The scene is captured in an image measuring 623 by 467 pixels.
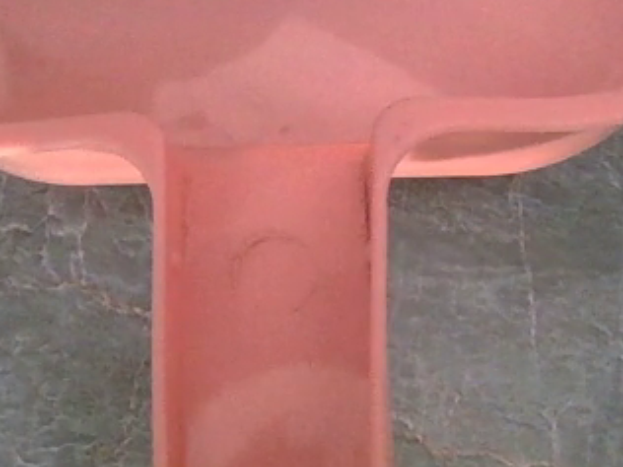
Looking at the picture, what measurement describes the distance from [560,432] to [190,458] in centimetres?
7.4

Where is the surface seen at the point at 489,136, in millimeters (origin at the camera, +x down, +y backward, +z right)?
(-11, -91, 21)

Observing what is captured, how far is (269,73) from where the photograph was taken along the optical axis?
12.4 centimetres

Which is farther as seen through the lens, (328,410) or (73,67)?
(73,67)

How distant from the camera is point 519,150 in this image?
0.11m

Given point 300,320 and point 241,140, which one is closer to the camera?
point 300,320

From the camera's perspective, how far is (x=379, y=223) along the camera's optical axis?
0.274 ft

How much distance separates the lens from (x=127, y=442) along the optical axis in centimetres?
12.3

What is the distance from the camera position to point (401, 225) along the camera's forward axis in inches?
5.16

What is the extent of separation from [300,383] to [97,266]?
5.2 cm

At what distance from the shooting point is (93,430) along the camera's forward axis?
0.12 m

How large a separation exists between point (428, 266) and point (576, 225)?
2.7 centimetres

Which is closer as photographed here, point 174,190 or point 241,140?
point 174,190

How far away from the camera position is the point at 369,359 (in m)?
0.09

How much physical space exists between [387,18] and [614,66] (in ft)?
0.12

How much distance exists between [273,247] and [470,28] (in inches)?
2.24

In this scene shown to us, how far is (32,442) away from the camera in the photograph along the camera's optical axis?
4.78 inches

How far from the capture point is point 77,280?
0.408 ft

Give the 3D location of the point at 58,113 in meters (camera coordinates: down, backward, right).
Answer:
(-0.019, -0.122, -0.040)

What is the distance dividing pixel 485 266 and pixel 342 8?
0.161 feet

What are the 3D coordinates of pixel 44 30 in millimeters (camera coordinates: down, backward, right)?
(-33, -124, -43)
